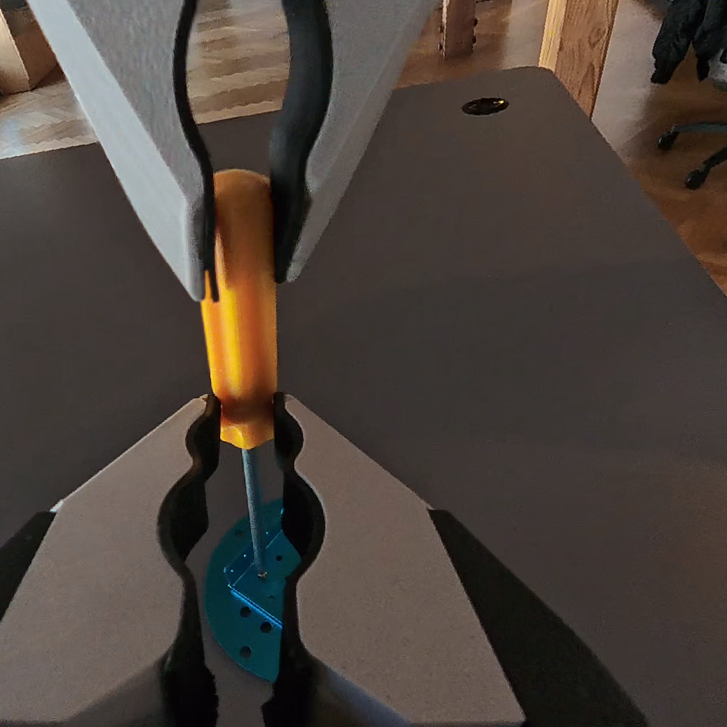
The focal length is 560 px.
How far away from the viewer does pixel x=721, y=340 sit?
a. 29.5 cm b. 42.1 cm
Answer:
a
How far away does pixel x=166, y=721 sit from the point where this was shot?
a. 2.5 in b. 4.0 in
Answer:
a
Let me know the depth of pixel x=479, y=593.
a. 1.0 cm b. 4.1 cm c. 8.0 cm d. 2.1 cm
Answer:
c
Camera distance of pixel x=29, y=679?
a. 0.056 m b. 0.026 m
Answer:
a
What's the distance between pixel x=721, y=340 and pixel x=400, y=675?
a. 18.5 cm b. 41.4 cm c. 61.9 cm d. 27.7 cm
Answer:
d
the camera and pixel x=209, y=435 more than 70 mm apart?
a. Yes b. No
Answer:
a
